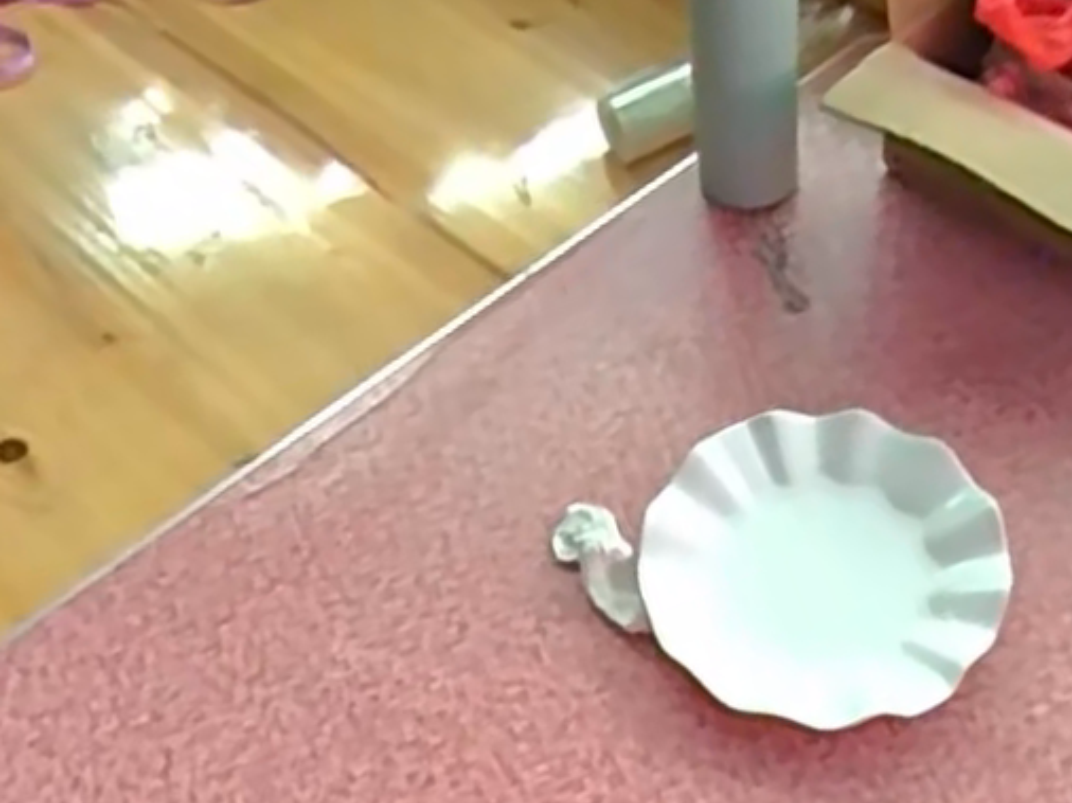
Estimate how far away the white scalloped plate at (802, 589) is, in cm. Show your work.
Endpoints: (638, 570), (1012, 570)
Physical size ≈ 19.3 cm
Apparent size = 1012 - 638 = 374 px
Focal length ≈ 1410 px
Depth = focal length · physical size / apparent size = 1410 · 19.3 / 374 = 72.8 cm
